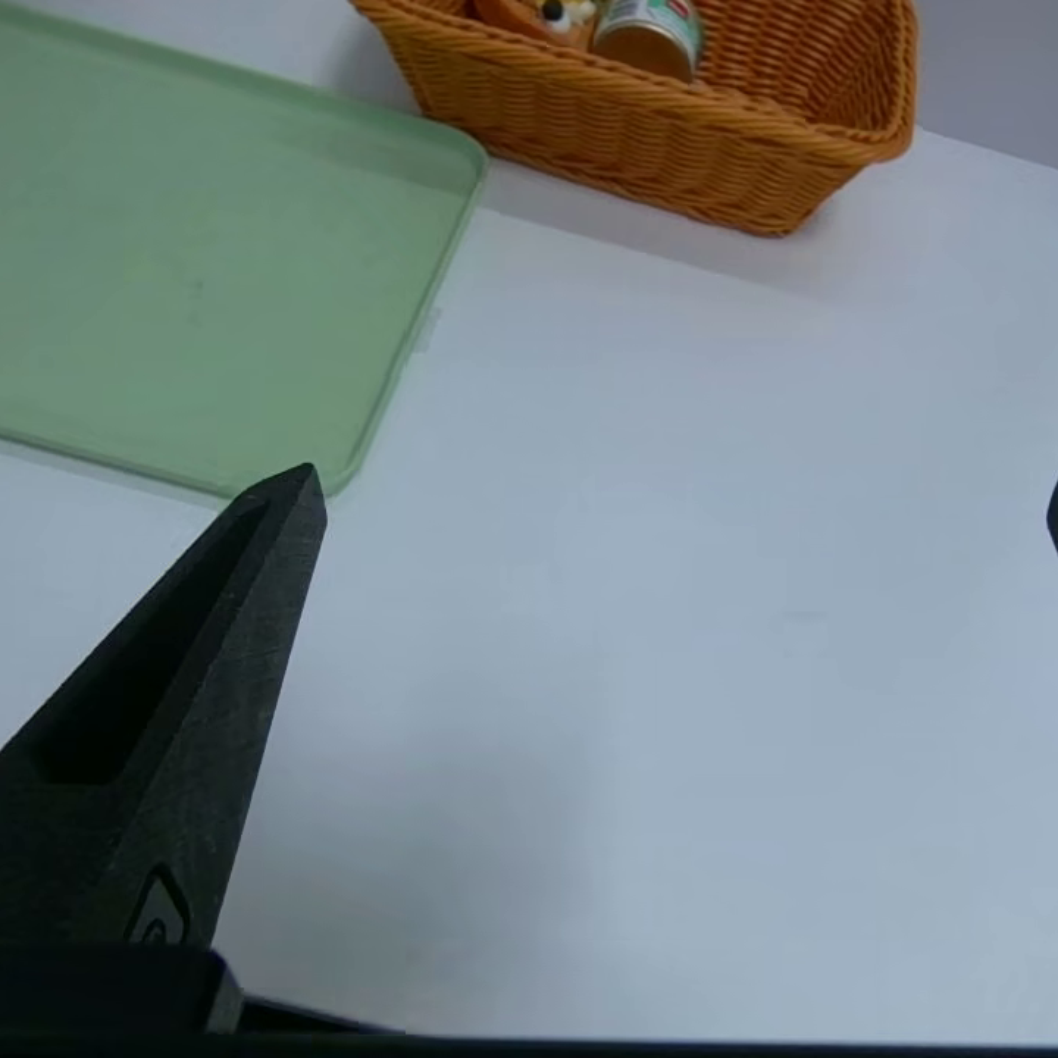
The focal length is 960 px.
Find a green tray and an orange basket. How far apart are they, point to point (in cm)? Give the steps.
Green tray: at (22, 225), depth ~ 44.0 cm
Orange basket: at (733, 149), depth ~ 48.0 cm
Offset across the image ~ 34.0 cm
Depth offset = 48.0 - 44.0 = 4.0 cm
Straight-line distance = sqrt(offset across the image**2 + depth offset**2) = sqrt(34.0**2 + 4.0**2) = 34.2 cm
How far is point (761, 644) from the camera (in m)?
0.39
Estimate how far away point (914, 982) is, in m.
0.33
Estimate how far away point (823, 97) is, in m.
0.59
